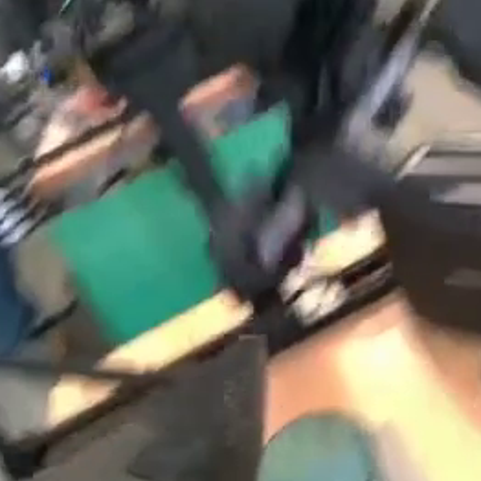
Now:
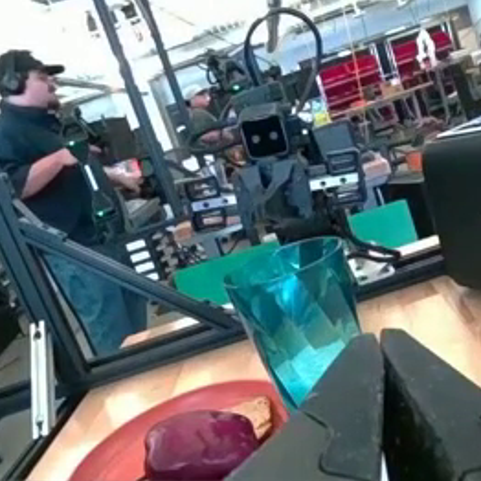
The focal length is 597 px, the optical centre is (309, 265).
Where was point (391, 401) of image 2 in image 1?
on the gripper
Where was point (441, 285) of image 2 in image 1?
[394, 312]
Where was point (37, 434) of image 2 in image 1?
out of view
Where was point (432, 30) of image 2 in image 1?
out of view
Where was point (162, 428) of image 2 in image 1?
out of view
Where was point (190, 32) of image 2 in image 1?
out of view
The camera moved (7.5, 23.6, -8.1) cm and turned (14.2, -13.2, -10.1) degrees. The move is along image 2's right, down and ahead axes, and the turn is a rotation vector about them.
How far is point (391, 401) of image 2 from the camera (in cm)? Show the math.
In image 1: it moves with the camera, so can't triangulate
Depth ≈ 8.9 cm
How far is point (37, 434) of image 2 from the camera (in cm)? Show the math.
In image 1: out of view, so can't triangulate
Depth ≈ 69.9 cm
